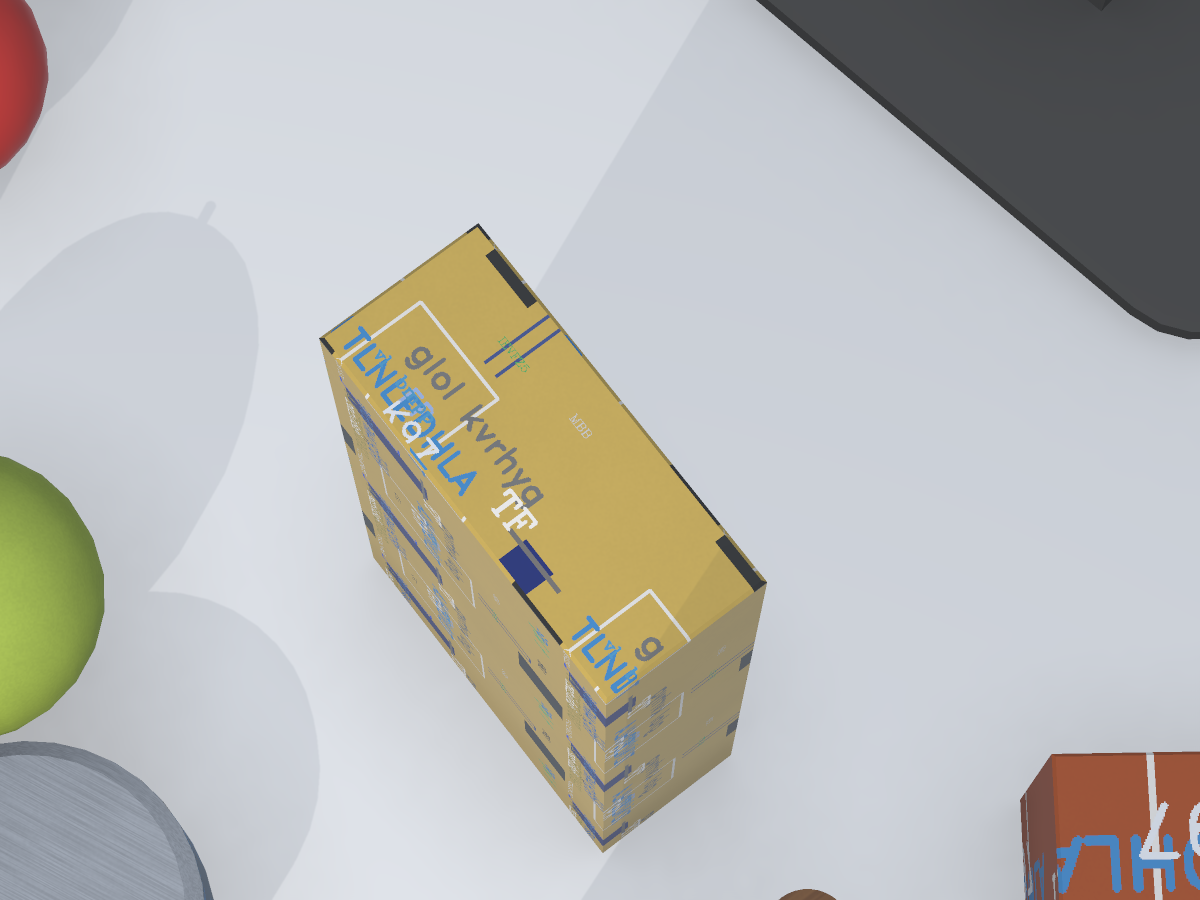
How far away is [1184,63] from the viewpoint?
89.4 cm

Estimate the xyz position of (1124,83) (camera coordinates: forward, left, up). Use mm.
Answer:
(893, -133, 93)

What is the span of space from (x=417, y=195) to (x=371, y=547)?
0.097m

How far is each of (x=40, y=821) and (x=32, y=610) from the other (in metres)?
0.050

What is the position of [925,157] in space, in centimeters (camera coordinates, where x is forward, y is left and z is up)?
(89.8, -8.3, 7.5)

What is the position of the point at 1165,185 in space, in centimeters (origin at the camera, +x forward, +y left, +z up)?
(88.5, -14.2, 6.7)

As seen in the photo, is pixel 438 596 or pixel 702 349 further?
pixel 702 349

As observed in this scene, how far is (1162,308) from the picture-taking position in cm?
87.7

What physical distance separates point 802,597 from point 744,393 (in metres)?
0.054

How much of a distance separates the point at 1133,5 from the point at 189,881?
1.069 feet

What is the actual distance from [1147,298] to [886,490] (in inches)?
3.19

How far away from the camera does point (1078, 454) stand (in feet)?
2.877

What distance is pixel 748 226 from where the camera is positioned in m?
0.893

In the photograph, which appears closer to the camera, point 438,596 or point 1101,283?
point 438,596

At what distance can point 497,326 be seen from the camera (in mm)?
693

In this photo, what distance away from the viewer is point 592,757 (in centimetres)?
74.6

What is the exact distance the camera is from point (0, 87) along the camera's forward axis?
0.854 meters

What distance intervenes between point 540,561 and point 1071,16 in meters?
0.286

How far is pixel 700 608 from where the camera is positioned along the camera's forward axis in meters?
0.678

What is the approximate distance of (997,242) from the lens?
2.926 ft
